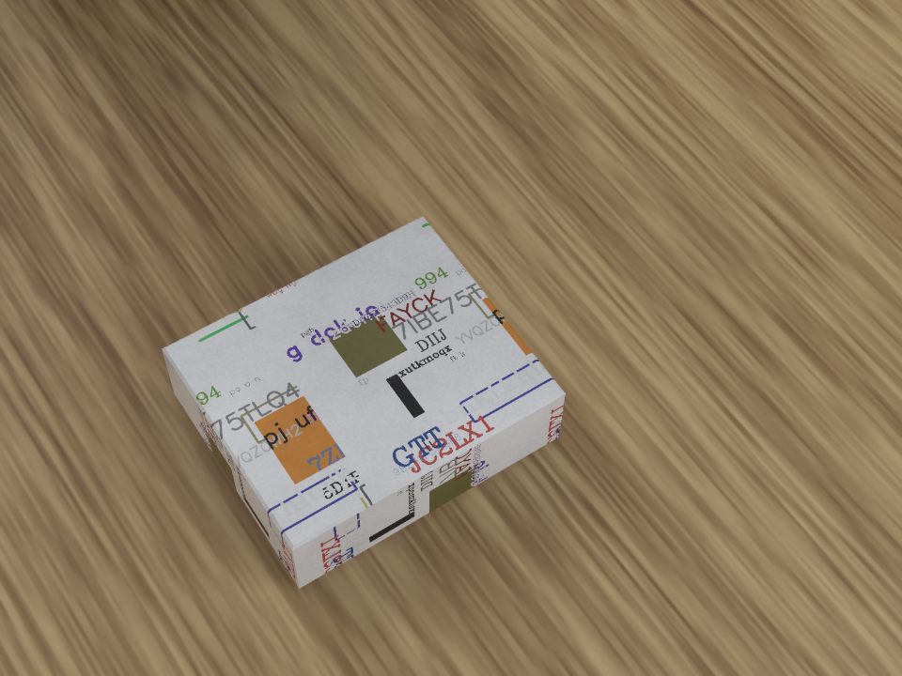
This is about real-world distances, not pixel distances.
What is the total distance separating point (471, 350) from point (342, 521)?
0.062m

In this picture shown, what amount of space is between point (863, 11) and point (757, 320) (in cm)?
14.0

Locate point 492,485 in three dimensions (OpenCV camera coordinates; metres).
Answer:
(0.012, 0.042, 0.414)

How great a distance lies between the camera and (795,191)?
18.62 inches

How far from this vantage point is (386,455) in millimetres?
389

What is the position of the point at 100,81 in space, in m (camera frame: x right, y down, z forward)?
(-0.118, -0.086, 0.494)

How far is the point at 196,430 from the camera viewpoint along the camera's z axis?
1.386ft

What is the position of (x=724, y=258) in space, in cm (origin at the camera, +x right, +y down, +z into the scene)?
(8.5, -2.5, 45.8)

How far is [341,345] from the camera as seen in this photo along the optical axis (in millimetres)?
408

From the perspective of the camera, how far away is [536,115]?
48.8 cm

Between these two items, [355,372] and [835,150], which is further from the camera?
[835,150]

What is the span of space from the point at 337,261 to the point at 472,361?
5.1cm

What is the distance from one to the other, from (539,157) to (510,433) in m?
0.117

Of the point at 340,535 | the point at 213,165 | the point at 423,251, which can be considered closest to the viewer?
the point at 340,535

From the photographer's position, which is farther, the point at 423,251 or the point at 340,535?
the point at 423,251

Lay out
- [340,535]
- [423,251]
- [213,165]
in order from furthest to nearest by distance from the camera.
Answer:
1. [213,165]
2. [423,251]
3. [340,535]

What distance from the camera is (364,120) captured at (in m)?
0.486

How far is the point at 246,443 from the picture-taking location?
39.1 centimetres

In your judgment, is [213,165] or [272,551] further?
[213,165]

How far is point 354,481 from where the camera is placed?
385 mm

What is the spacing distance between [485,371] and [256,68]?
15.7cm

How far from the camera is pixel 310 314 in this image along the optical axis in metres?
0.413

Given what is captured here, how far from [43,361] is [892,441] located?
0.816 feet
